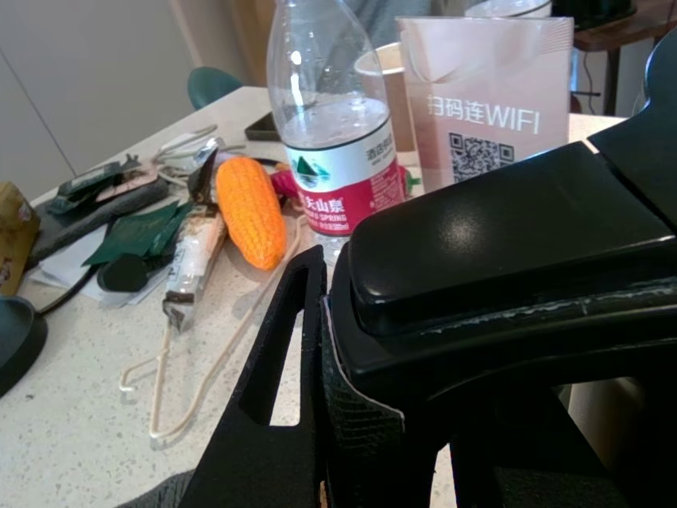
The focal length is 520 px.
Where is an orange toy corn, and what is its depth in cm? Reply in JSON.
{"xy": [246, 195], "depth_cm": 41.9}
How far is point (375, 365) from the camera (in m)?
0.079
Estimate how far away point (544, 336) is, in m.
0.073
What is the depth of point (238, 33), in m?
1.996
